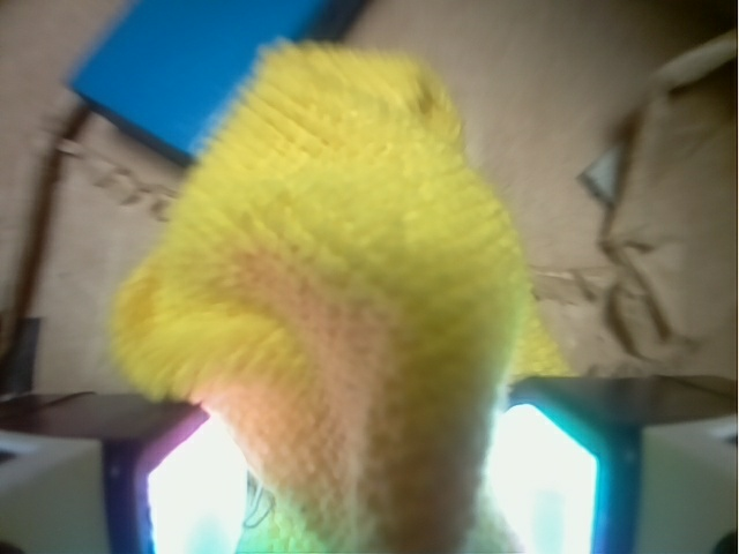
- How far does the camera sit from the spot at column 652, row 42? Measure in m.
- Approximately 0.087 m.
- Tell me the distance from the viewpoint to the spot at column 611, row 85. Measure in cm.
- Approximately 8.7 cm.
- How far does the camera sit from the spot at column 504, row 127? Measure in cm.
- Approximately 8.7 cm.
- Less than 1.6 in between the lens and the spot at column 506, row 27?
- No.
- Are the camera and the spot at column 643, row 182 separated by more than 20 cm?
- No.
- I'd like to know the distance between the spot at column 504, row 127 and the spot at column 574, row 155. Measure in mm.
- Approximately 18 mm.
